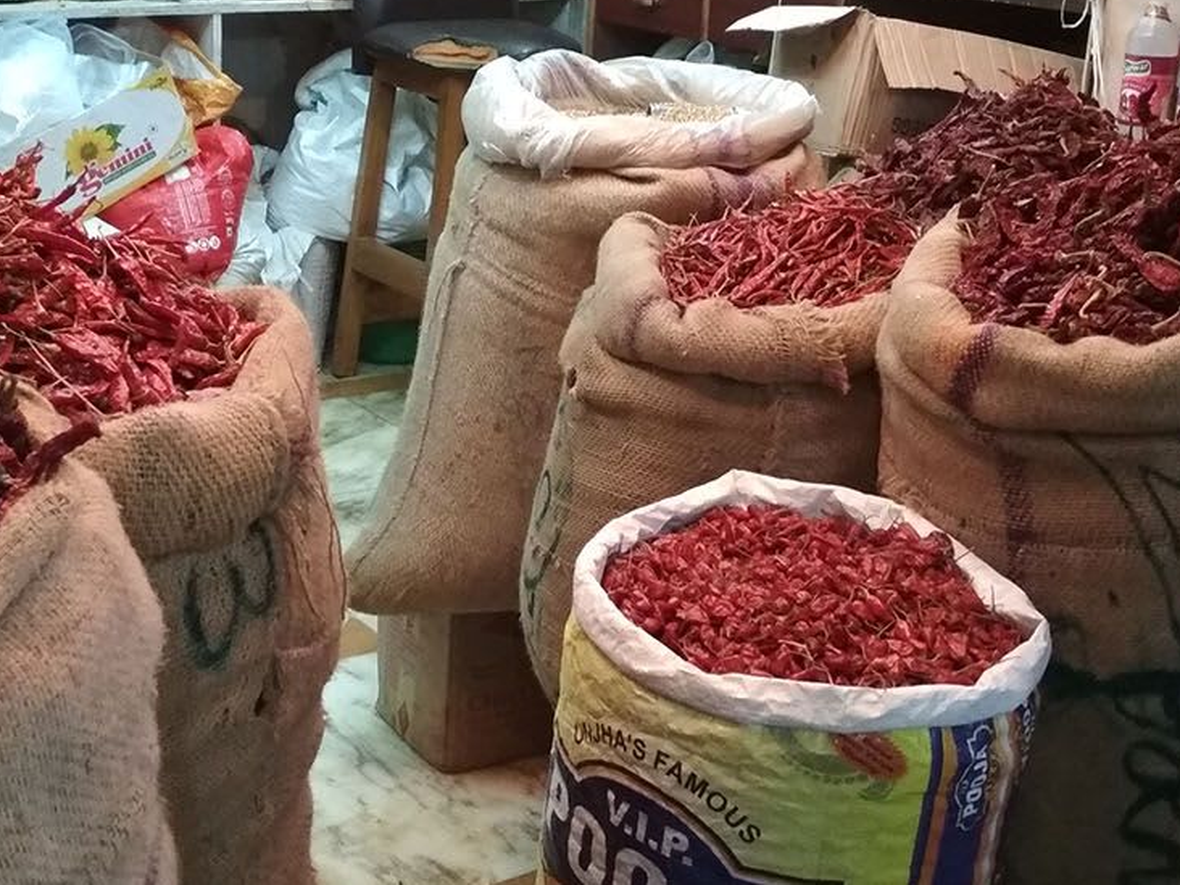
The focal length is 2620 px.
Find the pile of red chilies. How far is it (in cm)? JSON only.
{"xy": [58, 294], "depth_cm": 250.6}
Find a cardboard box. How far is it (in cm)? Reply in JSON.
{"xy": [887, 68], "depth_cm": 361.7}
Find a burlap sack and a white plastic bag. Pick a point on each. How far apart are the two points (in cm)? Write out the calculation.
Burlap sack: pixel (534, 294), depth ≈ 323.4 cm
White plastic bag: pixel (336, 158), depth ≈ 491.4 cm
Offset across the image ≈ 44.0 cm
Depth offset = 491.4 − 323.4 = 168.0 cm
Straight-line distance = √(offset across the image² + depth offset²) = √(44.0² + 168.0²) = 173.7 cm
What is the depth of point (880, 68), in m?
3.65
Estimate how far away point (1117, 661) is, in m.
2.58
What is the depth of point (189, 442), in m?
2.33
